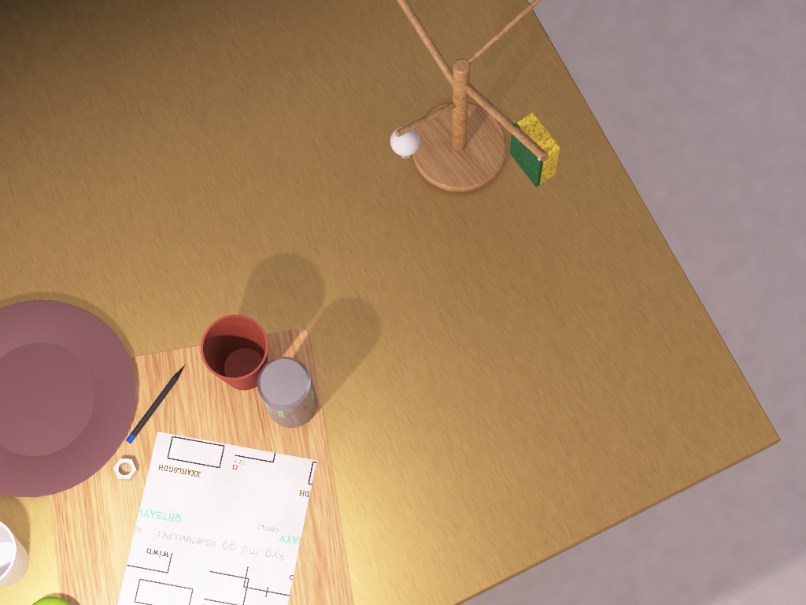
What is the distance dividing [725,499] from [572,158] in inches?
33.26

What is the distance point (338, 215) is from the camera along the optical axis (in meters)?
2.10

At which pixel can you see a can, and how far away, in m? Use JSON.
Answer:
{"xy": [287, 391], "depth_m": 1.910}

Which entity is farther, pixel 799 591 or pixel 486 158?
pixel 799 591

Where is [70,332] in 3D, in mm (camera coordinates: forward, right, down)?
(2053, -436, 39)

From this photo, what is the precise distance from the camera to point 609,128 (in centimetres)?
288.5

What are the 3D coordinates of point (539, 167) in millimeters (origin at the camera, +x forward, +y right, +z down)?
(1846, 161, -159)

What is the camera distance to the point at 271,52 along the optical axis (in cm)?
217.3

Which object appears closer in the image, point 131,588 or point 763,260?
point 131,588

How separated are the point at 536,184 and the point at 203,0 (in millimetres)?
602

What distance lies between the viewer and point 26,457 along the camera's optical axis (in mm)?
2014

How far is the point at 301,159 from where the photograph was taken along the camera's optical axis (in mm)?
2127

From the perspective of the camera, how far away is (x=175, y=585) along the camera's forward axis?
1968mm

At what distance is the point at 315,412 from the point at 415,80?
48.5 cm

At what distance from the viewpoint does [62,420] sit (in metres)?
2.03

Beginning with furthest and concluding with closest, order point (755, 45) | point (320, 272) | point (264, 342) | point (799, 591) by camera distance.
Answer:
point (755, 45) > point (799, 591) > point (320, 272) > point (264, 342)

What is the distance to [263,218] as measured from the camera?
2105mm

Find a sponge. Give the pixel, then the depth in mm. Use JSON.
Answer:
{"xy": [530, 158], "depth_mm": 1856}

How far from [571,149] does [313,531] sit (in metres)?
0.62
